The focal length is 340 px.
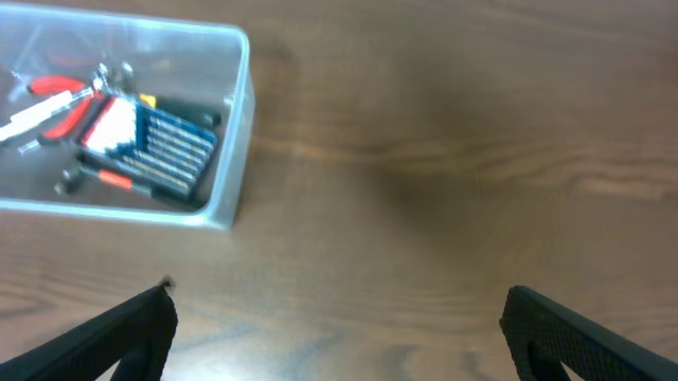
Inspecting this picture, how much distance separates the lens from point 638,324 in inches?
13.65

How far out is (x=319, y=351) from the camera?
33.0cm

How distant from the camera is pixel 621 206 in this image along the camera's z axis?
38.4cm

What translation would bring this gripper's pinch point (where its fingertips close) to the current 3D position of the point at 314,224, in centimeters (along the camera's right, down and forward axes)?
(-2.3, 0.3, 27.2)

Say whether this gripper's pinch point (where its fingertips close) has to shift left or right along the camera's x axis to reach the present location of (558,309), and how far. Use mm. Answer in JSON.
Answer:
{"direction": "right", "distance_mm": 50}

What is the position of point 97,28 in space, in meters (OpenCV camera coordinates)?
(-0.221, -0.150, 0.316)

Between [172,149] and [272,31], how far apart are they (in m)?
0.200

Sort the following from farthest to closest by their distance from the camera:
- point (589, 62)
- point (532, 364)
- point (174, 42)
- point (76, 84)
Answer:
1. point (589, 62)
2. point (76, 84)
3. point (174, 42)
4. point (532, 364)

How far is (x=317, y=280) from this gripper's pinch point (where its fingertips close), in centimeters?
26.2

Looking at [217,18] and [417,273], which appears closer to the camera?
[417,273]

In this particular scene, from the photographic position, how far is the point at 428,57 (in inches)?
17.16

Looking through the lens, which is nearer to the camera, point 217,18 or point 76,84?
point 76,84

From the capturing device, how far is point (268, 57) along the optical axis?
0.428m

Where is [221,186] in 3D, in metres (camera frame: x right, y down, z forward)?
(-0.092, -0.002, 0.277)

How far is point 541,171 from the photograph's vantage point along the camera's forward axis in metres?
0.393

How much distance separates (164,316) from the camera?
0.092 m

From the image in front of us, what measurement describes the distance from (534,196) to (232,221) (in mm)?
334

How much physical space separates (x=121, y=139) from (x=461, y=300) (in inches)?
15.52

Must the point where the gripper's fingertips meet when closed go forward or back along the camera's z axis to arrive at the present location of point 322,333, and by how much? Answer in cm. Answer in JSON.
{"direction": "forward", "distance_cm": 24.0}

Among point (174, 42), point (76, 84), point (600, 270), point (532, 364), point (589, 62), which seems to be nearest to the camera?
point (532, 364)

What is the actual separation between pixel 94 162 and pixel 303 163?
223 mm

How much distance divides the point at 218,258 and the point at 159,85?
8.40 inches

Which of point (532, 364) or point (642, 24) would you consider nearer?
point (532, 364)

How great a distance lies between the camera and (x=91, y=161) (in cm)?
36.6

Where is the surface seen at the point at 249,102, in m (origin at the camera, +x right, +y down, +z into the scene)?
(-0.095, -0.096, 0.380)

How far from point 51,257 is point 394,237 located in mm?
353

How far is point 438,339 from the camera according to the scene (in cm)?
33.7
